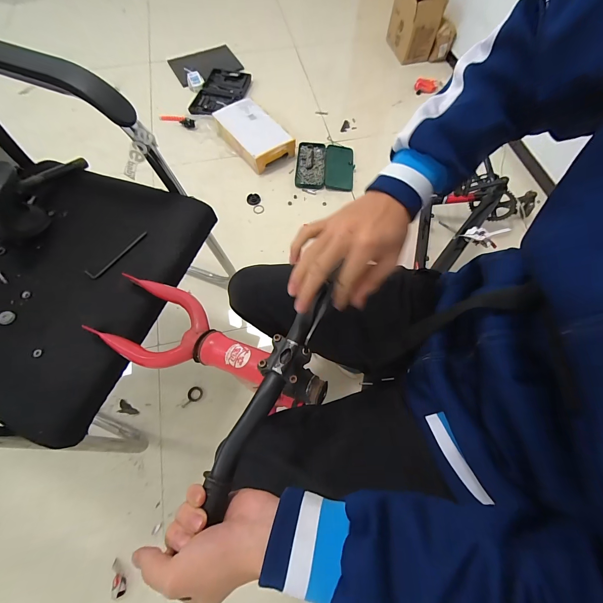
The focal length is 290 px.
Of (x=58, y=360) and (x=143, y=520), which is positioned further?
(x=143, y=520)

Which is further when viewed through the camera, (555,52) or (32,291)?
(32,291)

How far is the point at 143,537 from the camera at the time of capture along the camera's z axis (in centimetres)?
74.2

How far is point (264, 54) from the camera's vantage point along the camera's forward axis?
5.293ft

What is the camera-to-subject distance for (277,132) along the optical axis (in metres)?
1.25

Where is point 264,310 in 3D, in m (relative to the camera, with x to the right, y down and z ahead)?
(-0.064, 0.014, 0.500)

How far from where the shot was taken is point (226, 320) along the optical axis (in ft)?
4.29

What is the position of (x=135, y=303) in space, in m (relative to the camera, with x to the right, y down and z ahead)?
(-0.280, 0.003, 0.492)

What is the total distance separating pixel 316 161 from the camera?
1.26m

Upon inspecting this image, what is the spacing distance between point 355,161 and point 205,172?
25.59 inches

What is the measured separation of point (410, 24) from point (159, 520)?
226.9 cm

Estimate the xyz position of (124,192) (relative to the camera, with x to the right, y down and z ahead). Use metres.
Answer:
(-0.358, -0.221, 0.591)

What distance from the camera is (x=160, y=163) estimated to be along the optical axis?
0.56 meters

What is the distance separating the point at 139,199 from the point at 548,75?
0.64m

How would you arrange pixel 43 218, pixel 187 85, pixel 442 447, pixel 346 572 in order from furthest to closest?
pixel 187 85, pixel 43 218, pixel 442 447, pixel 346 572

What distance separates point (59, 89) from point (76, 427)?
1.727ft

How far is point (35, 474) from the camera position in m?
0.77

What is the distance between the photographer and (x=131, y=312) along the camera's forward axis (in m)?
0.49

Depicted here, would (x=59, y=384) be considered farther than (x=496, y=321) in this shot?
Yes

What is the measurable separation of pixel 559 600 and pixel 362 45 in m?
2.31

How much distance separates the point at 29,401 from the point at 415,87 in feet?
6.23

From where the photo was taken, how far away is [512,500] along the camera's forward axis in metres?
0.31

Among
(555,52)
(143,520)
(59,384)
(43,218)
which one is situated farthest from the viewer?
(143,520)
